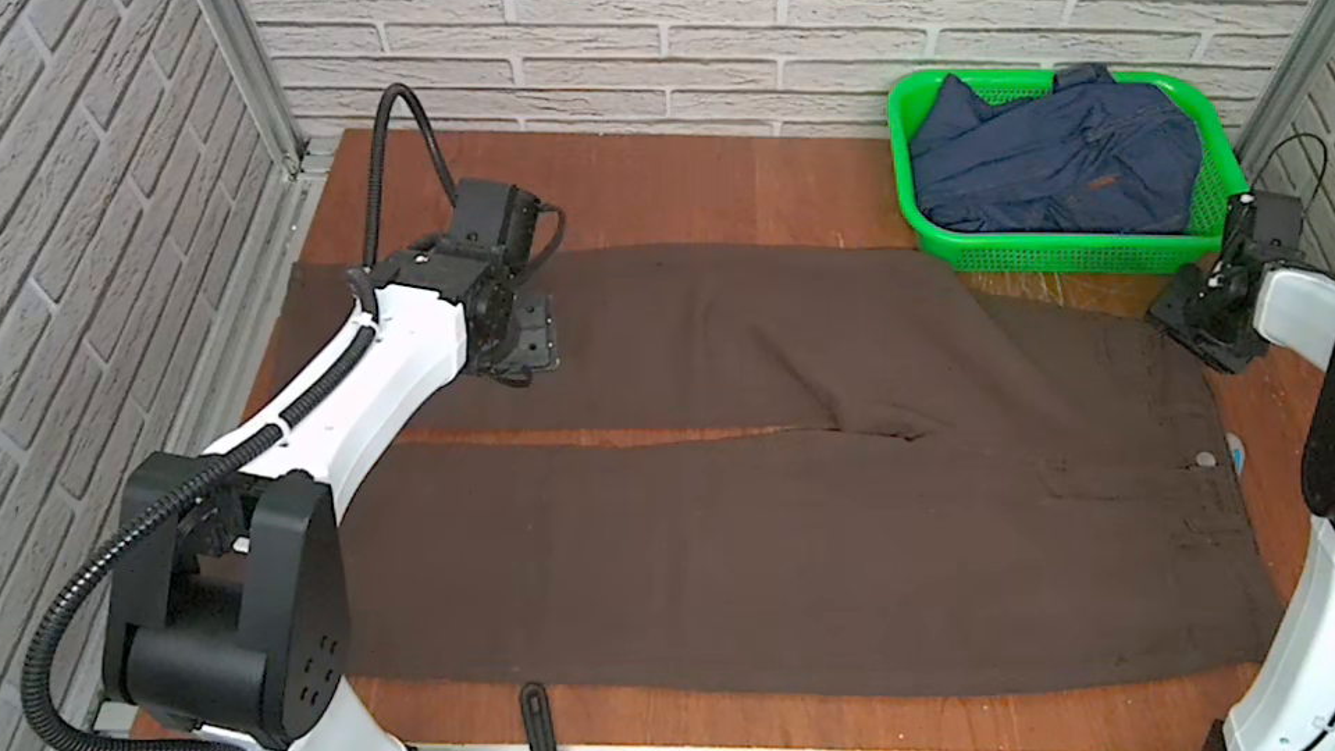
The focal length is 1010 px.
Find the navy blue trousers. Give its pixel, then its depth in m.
(1093, 153), 1.147 m
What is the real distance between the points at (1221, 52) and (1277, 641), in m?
0.76
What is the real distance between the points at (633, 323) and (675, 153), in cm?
27.0
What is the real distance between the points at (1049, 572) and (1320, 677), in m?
0.31
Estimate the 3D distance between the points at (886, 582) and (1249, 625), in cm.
31.1
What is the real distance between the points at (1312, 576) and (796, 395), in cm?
48.6
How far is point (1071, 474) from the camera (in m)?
0.95
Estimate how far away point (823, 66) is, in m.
1.20
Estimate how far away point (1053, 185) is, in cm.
115.3
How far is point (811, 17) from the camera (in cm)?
114.5
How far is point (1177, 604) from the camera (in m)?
0.87
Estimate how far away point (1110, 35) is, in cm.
115.8
